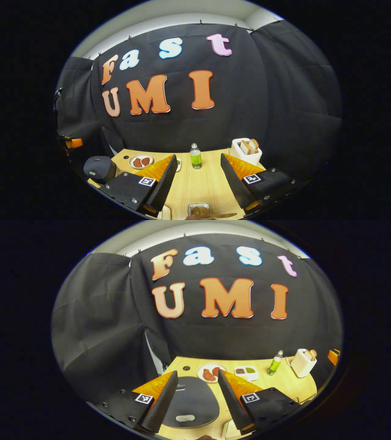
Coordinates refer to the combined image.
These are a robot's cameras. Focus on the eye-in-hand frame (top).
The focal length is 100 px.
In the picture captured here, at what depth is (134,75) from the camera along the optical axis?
63.6 cm

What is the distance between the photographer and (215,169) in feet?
1.65

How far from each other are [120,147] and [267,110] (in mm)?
1543

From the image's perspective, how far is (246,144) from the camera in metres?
0.45

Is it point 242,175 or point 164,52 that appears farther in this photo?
point 164,52

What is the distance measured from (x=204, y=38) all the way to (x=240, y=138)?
41.63 inches

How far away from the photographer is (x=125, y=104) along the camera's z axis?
68.4cm

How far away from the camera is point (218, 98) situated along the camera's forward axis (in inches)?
28.12

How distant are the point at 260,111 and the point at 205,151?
610 mm

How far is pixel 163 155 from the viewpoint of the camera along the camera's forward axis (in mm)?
721

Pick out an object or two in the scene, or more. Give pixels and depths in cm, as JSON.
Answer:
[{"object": "table", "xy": [198, 186], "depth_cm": 37.1}]

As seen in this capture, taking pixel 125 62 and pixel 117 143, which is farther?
pixel 117 143

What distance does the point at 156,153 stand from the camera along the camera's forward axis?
0.75 metres

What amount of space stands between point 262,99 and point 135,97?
1064 millimetres

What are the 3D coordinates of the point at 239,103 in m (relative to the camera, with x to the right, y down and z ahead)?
(0.336, -0.078, 0.719)

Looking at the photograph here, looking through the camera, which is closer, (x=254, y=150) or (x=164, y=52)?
(x=254, y=150)

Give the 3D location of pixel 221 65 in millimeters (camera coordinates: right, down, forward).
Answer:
(199, -414, 672)

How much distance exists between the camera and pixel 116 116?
0.70m
